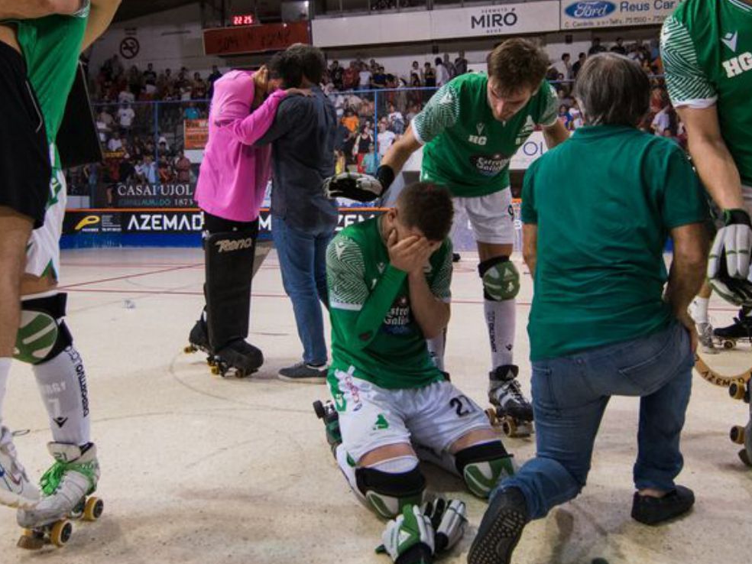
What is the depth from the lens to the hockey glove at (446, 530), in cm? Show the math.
Edges: (442, 495), (442, 556)
Actual size parallel to the image plane ≈ 14.4 cm
Apparent size = 556 - 495 = 61 px
Focal length ≈ 710 px
Distance from the camera = focal length * actual size / apparent size = 710 * 14.4 / 61 = 167.6 cm
